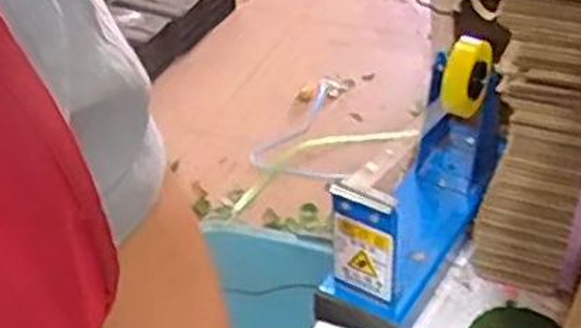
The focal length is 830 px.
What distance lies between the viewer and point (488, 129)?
0.608m

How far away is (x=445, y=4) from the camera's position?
230.5 centimetres

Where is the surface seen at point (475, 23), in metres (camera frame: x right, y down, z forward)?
(0.140, -0.107, 0.614)

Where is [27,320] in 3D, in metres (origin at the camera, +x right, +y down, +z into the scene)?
(-0.057, 0.034, 0.194)

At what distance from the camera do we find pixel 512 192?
51.5 centimetres

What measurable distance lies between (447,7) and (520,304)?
1.843 m

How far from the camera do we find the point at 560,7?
16.61 inches

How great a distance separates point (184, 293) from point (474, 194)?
1.073 ft

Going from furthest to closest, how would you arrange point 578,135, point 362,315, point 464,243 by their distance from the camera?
1. point 464,243
2. point 362,315
3. point 578,135

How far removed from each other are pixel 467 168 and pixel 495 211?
93mm

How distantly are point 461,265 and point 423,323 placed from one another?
6.0cm

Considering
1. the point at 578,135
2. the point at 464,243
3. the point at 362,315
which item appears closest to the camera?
the point at 578,135

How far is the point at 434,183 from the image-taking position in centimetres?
60.4

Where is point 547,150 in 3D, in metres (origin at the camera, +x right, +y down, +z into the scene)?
(0.155, -0.008, 0.484)

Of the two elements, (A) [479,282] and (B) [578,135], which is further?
(A) [479,282]

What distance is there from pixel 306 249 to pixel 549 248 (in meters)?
0.783

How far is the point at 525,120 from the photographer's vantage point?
48.0 centimetres

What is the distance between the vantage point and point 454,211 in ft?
1.966

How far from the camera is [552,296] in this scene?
55.4 cm

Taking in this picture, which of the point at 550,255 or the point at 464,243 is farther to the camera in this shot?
the point at 464,243

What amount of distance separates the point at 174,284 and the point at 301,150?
1.947 m

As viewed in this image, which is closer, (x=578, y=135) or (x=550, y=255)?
(x=578, y=135)

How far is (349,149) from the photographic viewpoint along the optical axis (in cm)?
225.5
